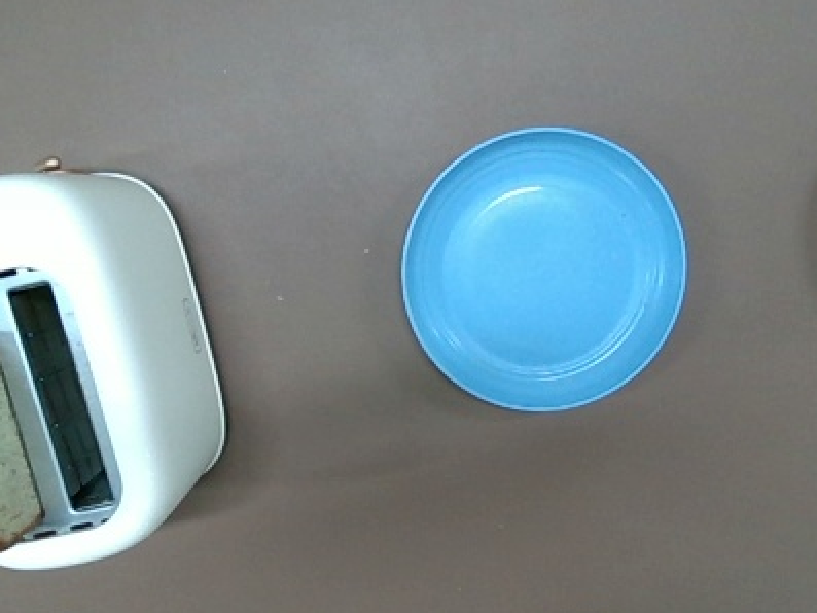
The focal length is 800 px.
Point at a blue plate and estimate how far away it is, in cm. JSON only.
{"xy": [544, 268], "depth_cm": 57.6}
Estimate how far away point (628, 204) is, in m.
0.56
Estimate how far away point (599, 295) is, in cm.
57.7
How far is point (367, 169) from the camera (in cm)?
57.3
